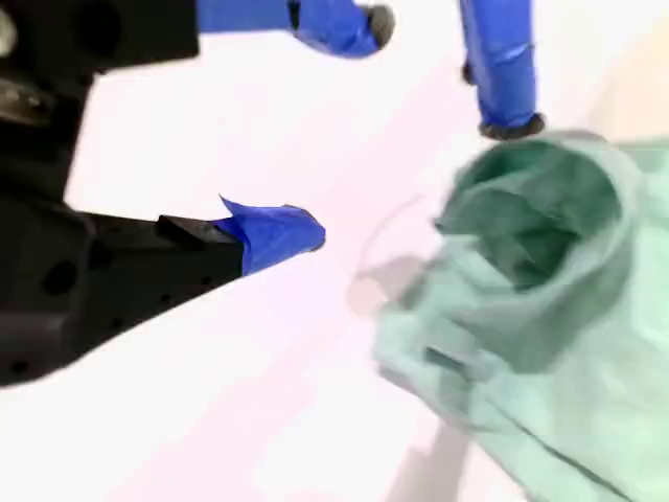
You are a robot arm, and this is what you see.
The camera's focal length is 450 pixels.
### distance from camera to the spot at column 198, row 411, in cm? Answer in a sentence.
Its depth is about 24.4 centimetres.

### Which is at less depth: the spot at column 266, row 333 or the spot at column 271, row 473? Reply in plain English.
The spot at column 271, row 473, by the look of it.

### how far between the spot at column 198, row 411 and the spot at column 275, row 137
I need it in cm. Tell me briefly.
Looks like 18.9 centimetres.

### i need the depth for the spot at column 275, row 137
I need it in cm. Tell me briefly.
30.4 centimetres, roughly.

